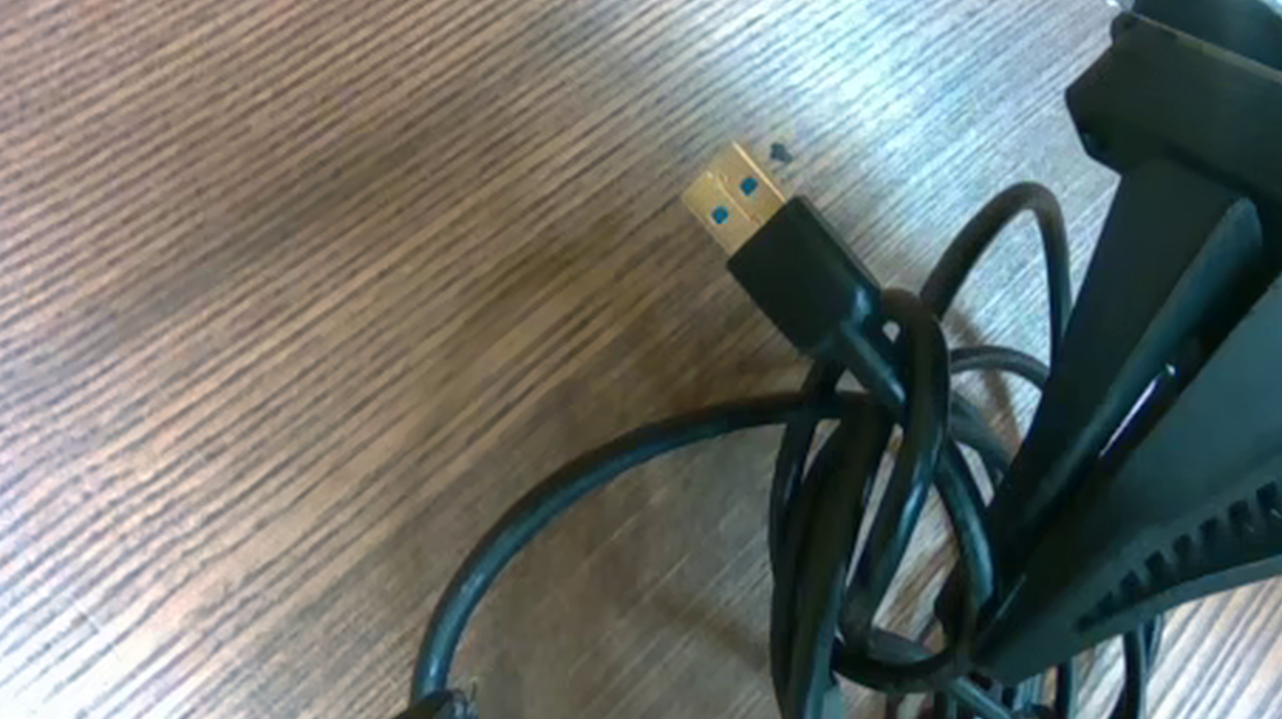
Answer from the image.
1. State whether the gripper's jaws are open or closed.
Closed or nearly closed
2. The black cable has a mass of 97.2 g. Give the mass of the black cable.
97.2 g
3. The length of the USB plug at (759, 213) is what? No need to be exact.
0.03 m
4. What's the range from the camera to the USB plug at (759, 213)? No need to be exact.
0.13 m
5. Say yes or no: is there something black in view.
Yes, there is something black in view.
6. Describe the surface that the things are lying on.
A brown wood-grain surface
